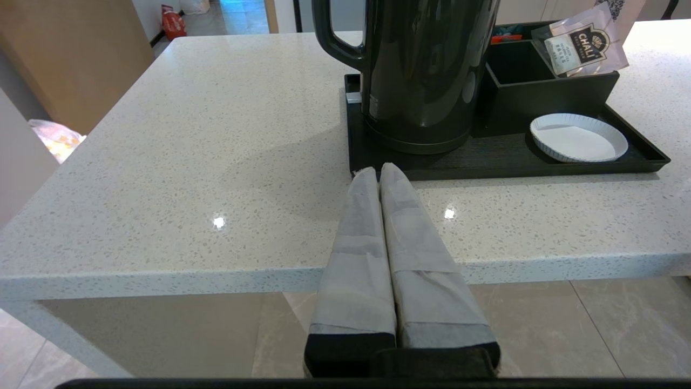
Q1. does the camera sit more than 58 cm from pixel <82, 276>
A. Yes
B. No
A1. B

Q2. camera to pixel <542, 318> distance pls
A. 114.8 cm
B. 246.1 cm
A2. A

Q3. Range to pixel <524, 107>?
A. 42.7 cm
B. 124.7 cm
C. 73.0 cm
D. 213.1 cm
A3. A

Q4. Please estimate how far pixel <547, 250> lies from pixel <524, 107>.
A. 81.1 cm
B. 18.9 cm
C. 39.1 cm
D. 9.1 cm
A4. B

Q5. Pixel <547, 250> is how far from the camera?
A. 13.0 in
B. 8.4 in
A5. A

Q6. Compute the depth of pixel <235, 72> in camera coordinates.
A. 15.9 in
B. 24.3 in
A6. B

